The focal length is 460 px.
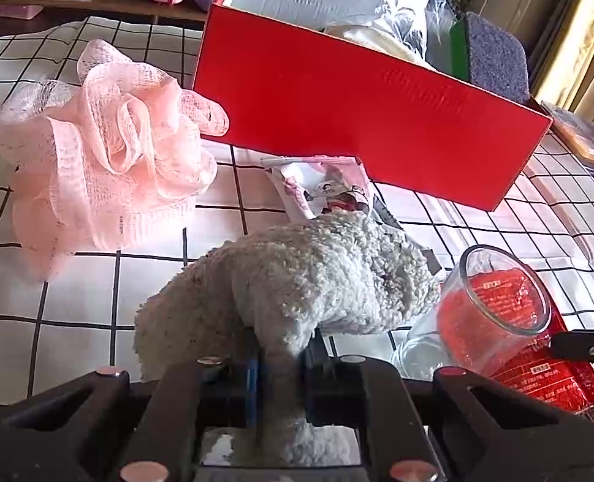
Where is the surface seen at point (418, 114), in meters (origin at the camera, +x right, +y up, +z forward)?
(0.089, 0.091, 0.317)

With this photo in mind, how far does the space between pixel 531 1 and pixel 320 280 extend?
1.845 meters

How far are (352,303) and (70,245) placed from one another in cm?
14.4

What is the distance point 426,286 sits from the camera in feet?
0.546

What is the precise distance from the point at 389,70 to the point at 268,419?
0.823ft

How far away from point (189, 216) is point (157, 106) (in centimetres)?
7.3

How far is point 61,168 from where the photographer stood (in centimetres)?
18.2

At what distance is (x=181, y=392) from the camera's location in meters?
0.081

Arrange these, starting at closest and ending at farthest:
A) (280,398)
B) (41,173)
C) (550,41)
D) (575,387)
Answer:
(280,398)
(41,173)
(575,387)
(550,41)

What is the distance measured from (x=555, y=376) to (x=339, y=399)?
237 millimetres

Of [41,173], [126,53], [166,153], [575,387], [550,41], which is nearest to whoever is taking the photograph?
[41,173]

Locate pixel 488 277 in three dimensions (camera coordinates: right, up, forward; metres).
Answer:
(0.094, -0.018, 0.211)

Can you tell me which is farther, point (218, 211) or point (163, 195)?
point (218, 211)

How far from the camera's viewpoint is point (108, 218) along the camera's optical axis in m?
0.204

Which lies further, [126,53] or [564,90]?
[564,90]

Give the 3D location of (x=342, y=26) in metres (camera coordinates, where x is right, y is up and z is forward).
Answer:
(0.032, 0.146, 0.288)

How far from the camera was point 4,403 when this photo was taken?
16.1cm

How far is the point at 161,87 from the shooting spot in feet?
0.749

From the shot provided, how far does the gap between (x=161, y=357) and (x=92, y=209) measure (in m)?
0.090

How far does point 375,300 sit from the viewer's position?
0.156m

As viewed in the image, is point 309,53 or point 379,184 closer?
point 309,53

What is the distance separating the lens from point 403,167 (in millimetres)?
355

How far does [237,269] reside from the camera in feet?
0.437
